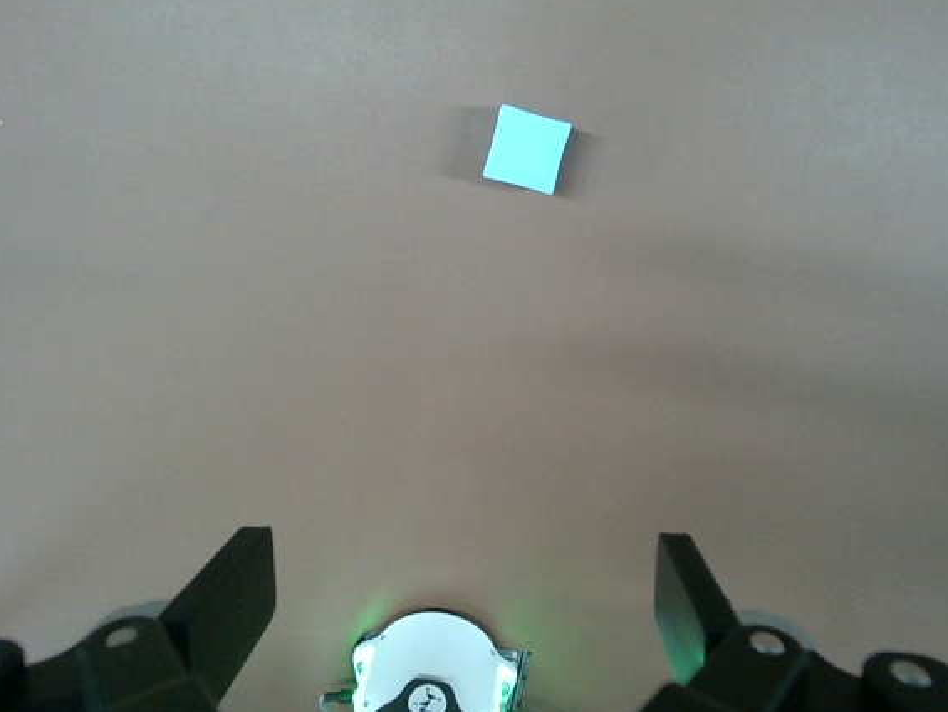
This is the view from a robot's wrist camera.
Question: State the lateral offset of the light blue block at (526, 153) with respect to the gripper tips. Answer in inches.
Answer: Close to 1.0 in to the right.

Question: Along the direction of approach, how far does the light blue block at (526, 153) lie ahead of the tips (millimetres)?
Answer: Roughly 379 mm ahead of the tips.

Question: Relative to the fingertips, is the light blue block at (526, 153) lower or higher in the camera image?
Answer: The light blue block at (526, 153) is higher in the camera image.

